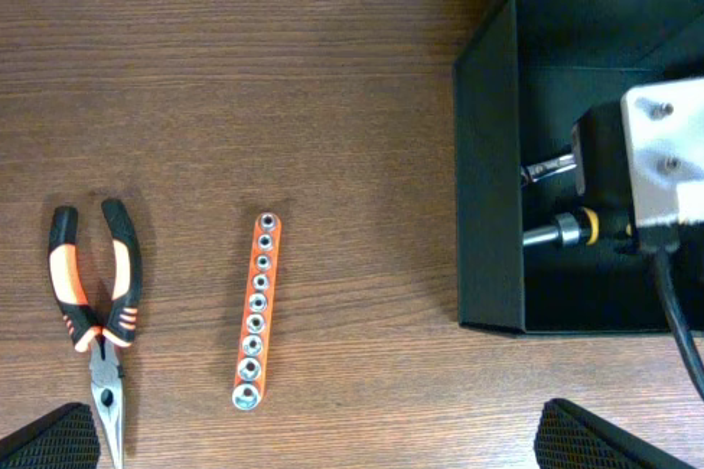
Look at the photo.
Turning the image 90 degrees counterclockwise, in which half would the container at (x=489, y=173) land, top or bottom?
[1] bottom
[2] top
[2]
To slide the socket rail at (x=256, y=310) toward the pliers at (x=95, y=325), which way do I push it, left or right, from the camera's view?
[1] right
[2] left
[2]
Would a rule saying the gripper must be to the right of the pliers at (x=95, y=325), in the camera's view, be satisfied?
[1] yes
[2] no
[1]
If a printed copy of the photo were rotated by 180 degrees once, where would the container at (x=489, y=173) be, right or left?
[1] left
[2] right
[1]
